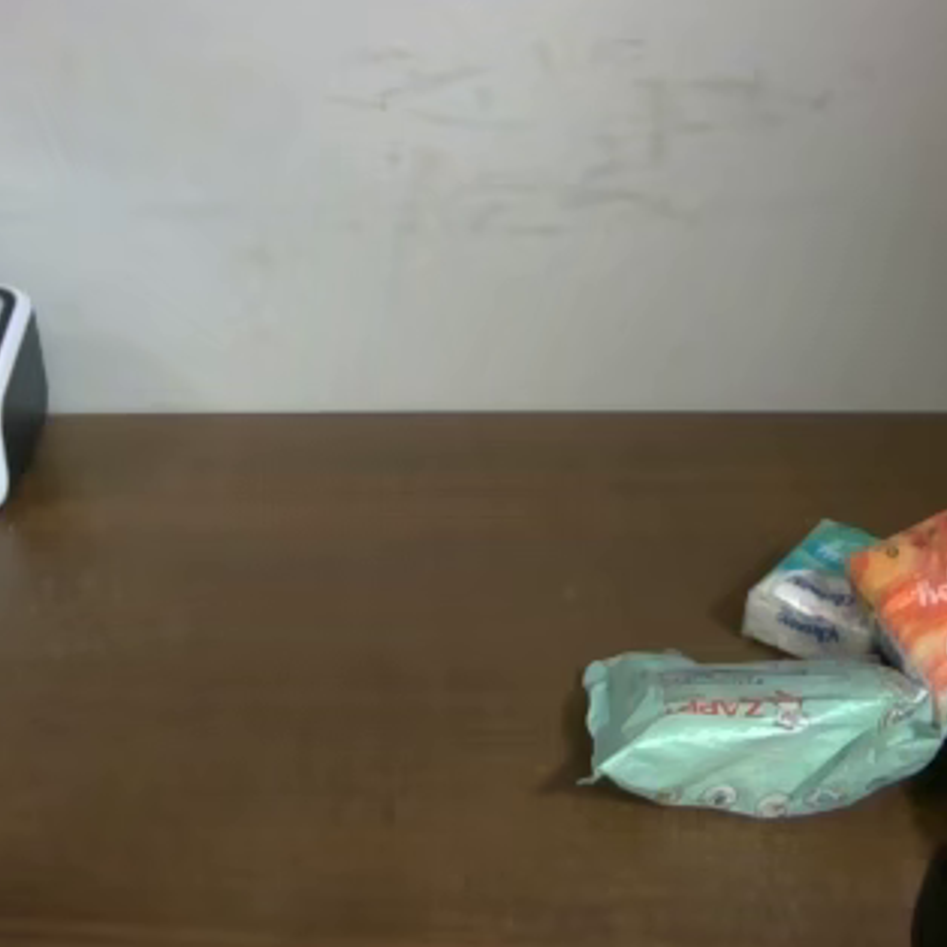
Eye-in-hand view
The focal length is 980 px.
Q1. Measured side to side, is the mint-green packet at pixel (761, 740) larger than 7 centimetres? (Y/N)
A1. N

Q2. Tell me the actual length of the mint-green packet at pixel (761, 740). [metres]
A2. It's 0.110 metres long.

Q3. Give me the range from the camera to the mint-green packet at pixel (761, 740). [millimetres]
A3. 313 millimetres.

